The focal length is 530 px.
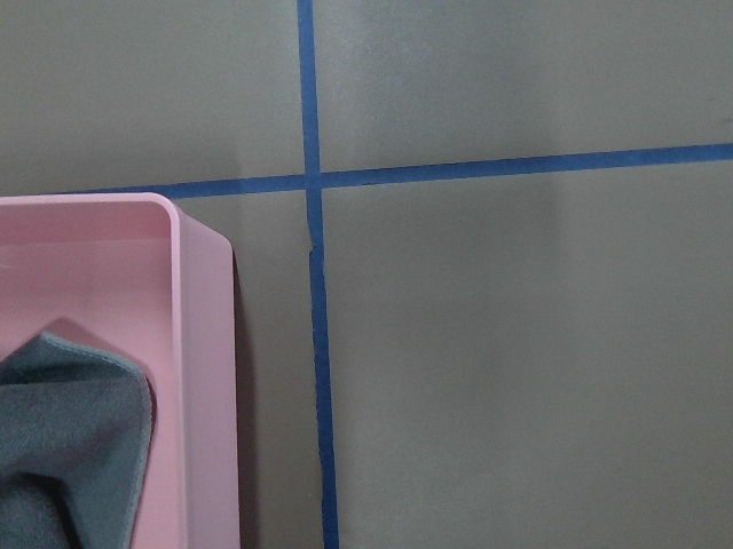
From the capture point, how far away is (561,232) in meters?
0.337

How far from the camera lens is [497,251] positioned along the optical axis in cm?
33.9

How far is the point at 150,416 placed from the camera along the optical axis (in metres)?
0.345

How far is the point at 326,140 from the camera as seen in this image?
0.348 meters

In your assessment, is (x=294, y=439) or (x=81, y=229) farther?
(x=294, y=439)

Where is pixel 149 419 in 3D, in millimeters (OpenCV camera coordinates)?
(-142, 95, 345)

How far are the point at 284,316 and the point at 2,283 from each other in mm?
196

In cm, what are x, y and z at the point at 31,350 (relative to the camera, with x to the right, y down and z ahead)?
(-21.7, 5.0, 34.0)

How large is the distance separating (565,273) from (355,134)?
16.2 centimetres

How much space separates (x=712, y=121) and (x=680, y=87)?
0.029 m

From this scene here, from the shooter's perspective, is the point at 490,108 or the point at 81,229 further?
the point at 490,108

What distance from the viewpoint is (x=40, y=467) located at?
32.2cm

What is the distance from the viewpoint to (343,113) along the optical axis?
0.348 metres

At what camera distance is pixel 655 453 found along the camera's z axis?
330 millimetres

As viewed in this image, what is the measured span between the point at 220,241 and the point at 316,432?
13.7cm

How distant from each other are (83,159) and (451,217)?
0.252 meters

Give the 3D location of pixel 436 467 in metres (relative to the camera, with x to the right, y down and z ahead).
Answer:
(0.044, 0.125, 0.339)

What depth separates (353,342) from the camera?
344 mm

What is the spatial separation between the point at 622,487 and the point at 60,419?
0.345 meters

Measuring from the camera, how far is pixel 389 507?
340 millimetres
